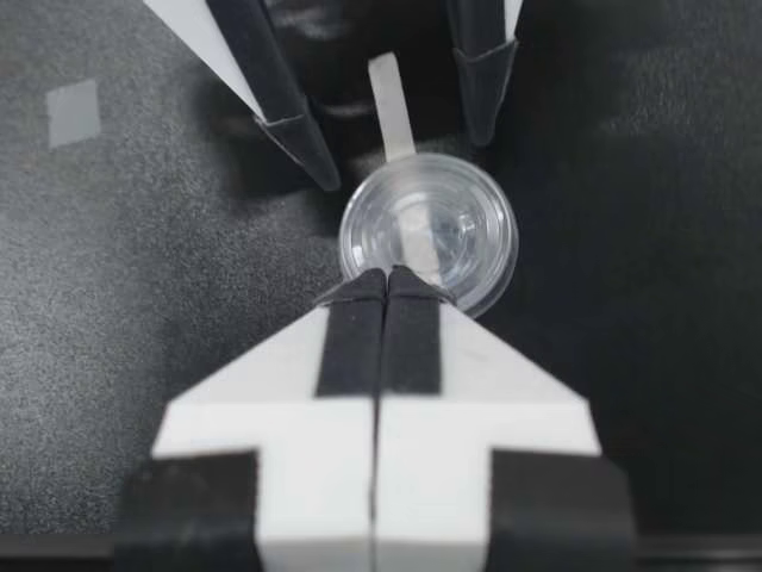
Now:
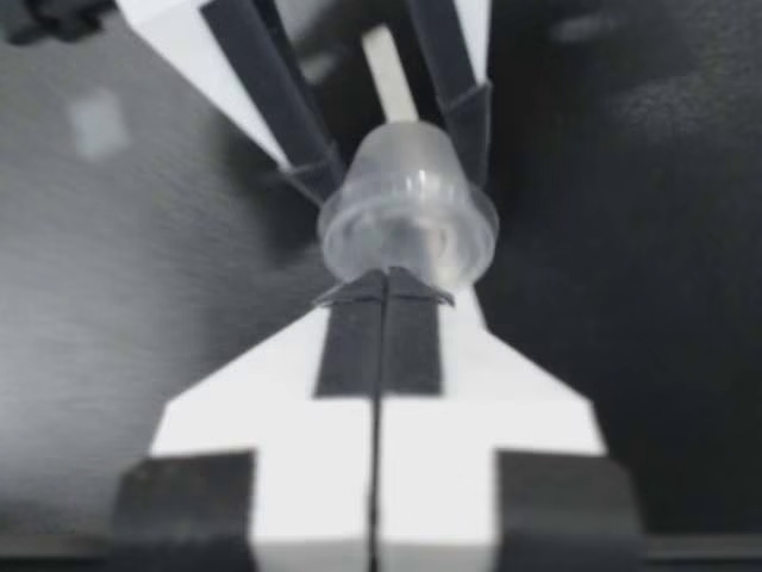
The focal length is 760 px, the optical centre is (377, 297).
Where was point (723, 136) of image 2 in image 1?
[726, 209]
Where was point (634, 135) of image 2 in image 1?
[637, 196]
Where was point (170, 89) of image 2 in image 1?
[154, 86]
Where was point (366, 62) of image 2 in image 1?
[367, 85]
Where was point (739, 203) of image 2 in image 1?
[737, 279]
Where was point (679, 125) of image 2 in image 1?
[683, 192]
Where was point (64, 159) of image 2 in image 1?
[30, 145]
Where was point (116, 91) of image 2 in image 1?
[94, 79]
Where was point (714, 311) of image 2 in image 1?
[702, 387]
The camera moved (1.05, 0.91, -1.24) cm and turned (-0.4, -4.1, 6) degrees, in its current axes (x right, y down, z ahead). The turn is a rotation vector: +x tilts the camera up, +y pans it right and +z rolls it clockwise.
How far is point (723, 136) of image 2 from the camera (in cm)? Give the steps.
In image 1: (726, 209)
Lens distortion: small
With the camera's turn undone = (726, 209) rotated by (0.4, 4.1, -6) degrees = (782, 160)
Disparity in x = 782 - 723 = 59 px
Pixels from centre = 782 - 377 = 405 px
Depth = (focal length * move right - pixels from centre * move ahead) / disparity = (760 * 1.05 - 405 * (-1.24)) / 59 = (798 - (-502.2)) / 59 = 1300.2 / 59 = 22.0 cm
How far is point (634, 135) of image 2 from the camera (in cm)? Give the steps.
In image 1: (637, 196)
Lens distortion: small
With the camera's turn undone = (637, 196) rotated by (0.4, 4.1, -6) degrees = (687, 157)
Disparity in x = 687 - 634 = 53 px
Pixels from centre = 687 - 377 = 310 px
Depth = (focal length * move right - pixels from centre * move ahead) / disparity = (760 * 1.05 - 310 * (-1.24)) / 53 = (798 - (-384.4)) / 53 = 1182.4 / 53 = 22.3 cm
